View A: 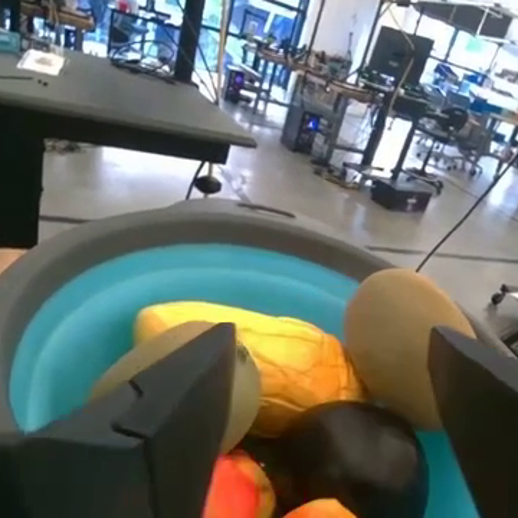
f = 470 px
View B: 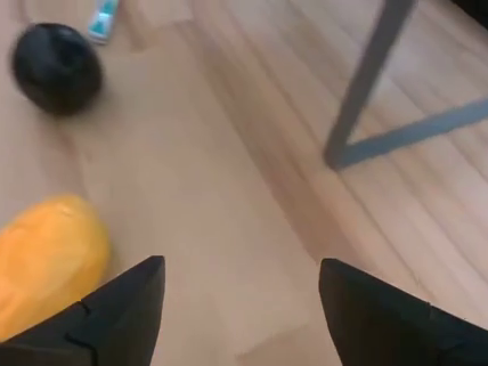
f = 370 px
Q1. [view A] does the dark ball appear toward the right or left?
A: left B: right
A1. B

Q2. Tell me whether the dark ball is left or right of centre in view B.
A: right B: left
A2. B

